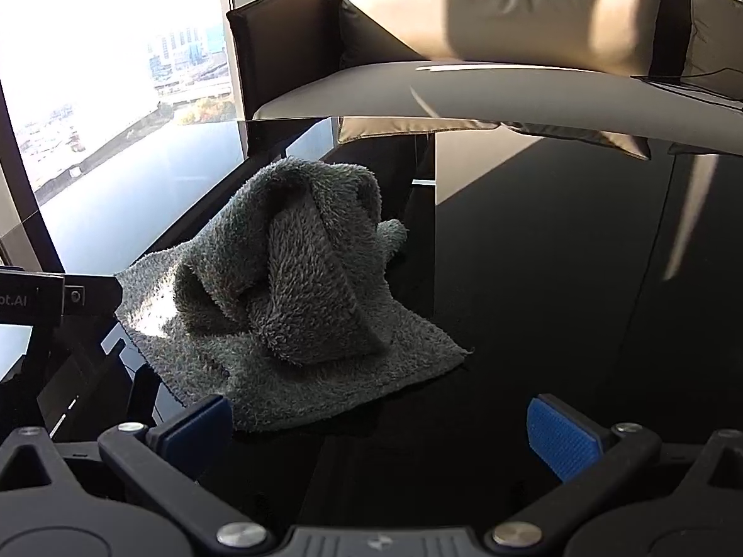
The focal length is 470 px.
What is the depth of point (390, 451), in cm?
17.2
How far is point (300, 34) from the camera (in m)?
0.978
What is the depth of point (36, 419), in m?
0.180
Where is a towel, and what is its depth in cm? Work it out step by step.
Position in the image: (297, 302)
Endpoints: (226, 204), (334, 417)
Size in pixels = √((334 - 226)² + (417 - 204)²) = 239 px
Real size ≈ 9.6 cm
Depth = focal length · real size / size in pixels = 470 · 9.6 / 239 = 18.9 cm
